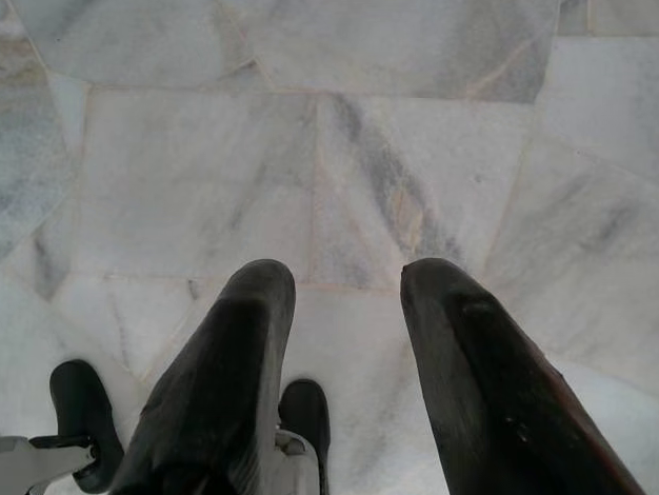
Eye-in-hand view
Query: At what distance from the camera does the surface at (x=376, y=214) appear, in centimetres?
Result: Close to 66.6 cm.
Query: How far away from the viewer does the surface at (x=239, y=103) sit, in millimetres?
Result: I'd say 696 mm.
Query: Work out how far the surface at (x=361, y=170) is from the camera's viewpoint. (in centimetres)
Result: 67.6 cm or so.
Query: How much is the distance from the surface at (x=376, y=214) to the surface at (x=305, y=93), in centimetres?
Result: They're about 23.3 cm apart.
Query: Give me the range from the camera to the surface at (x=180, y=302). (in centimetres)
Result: The surface at (x=180, y=302) sits about 65.3 cm away.
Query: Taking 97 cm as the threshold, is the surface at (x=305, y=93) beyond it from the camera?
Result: no
